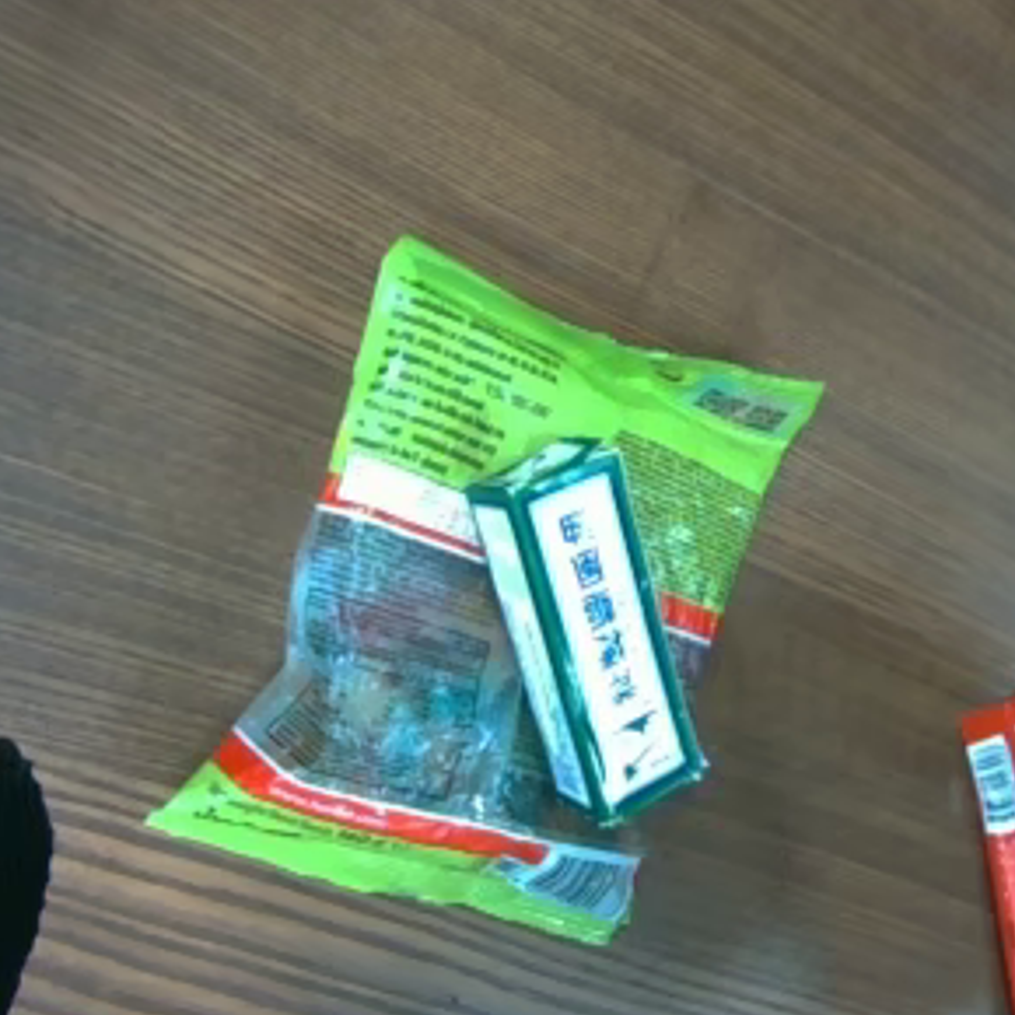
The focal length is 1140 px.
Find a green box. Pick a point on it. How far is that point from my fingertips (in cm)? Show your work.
Where the fingertips would meet: at (603, 801), depth ~ 9.5 cm
Green box: at (554, 516), depth ~ 28.4 cm
Forward = object depth - fingertip depth = 28.4 - 9.5 = 18.9 cm
Right of the fingertips ~ -1.4 cm
Down from the fingertips ~ -0.5 cm
Total distance = sqrt(forward**2 + right**2 + down**2) = sqrt(18.9**2 + (-1.4)**2 + (-0.5)**2) = 19.0 cm
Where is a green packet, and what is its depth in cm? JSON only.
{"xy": [376, 785], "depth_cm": 28.2}
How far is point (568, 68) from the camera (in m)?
0.340
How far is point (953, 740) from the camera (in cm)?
40.1
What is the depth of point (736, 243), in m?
0.364
